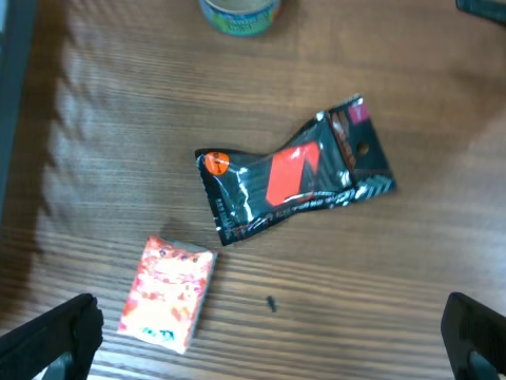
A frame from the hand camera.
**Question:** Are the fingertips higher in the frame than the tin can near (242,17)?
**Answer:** No

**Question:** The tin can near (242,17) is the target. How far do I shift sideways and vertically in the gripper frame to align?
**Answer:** Left 24 millimetres / up 77 millimetres

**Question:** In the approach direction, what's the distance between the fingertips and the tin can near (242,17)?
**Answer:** 240 millimetres

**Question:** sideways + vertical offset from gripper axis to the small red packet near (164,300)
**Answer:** Left 74 millimetres / down 101 millimetres

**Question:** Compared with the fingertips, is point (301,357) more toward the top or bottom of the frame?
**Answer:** Bottom

